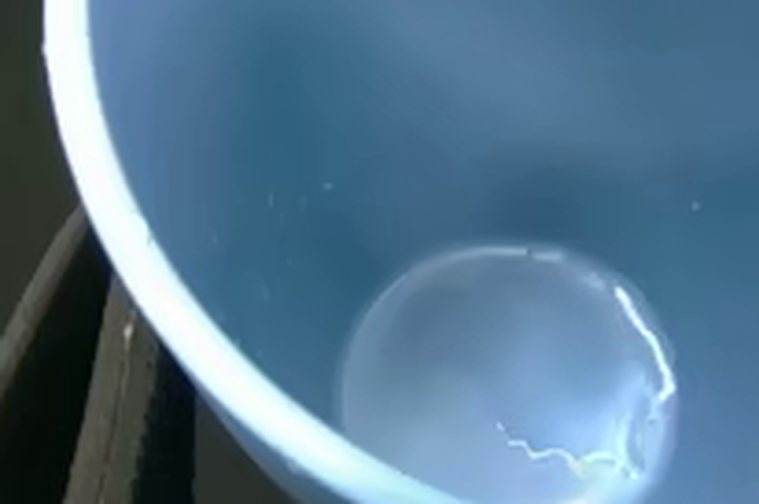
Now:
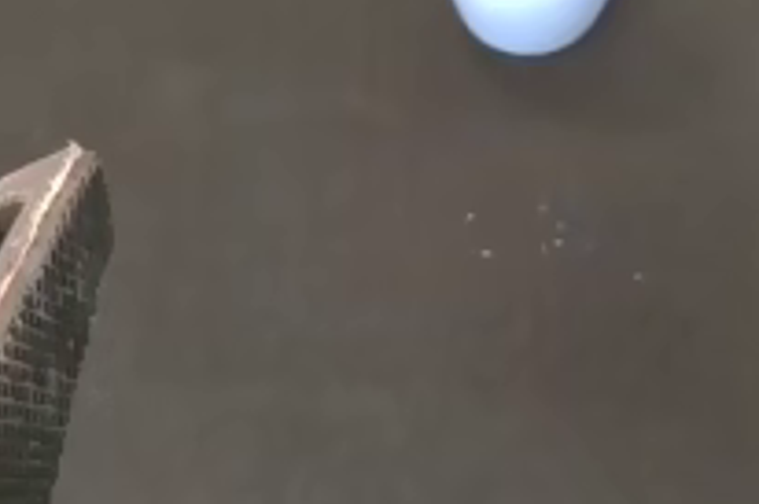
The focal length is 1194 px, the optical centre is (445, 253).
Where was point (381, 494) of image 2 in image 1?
out of view
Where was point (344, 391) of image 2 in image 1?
out of view
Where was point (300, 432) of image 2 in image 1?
out of view
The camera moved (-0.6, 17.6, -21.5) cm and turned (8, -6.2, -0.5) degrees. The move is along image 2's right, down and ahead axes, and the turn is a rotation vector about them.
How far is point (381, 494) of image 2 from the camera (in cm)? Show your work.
Match in image 1: out of view, so can't triangulate
Depth ≈ 35.8 cm
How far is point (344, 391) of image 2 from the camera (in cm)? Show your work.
Match in image 1: out of view, so can't triangulate
Depth ≈ 37.4 cm
